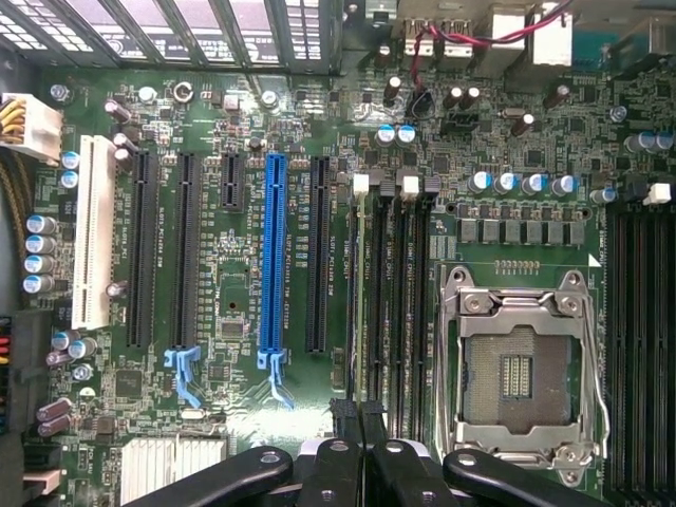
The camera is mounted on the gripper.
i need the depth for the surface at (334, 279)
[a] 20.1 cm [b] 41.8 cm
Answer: [a] 20.1 cm
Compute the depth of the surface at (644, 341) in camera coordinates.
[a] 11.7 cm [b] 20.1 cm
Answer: [b] 20.1 cm
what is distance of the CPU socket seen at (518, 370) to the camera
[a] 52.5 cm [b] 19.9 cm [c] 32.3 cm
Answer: [b] 19.9 cm
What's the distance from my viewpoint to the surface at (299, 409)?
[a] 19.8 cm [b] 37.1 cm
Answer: [a] 19.8 cm
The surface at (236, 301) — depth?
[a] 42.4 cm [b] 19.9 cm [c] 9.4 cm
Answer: [b] 19.9 cm
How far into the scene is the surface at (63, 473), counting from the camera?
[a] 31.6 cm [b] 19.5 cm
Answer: [b] 19.5 cm
